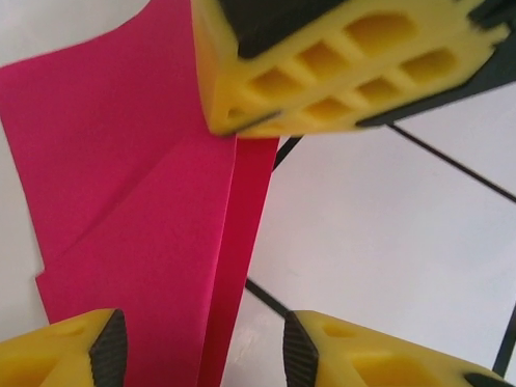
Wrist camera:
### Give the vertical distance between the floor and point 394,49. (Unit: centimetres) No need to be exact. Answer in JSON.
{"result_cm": 9}

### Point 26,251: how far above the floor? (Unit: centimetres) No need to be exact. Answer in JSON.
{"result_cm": 0}

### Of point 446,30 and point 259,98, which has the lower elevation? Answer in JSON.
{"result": "point 259,98"}

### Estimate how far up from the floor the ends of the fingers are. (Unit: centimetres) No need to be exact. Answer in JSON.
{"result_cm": 4}

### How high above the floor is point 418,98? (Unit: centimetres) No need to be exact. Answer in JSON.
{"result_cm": 7}

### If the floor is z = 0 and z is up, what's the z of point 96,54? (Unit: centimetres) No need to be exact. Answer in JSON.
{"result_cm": 0}

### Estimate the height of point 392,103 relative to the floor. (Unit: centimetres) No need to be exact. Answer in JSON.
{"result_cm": 7}

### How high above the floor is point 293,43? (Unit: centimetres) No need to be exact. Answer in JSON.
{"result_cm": 9}

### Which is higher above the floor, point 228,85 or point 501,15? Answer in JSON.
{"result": "point 501,15"}

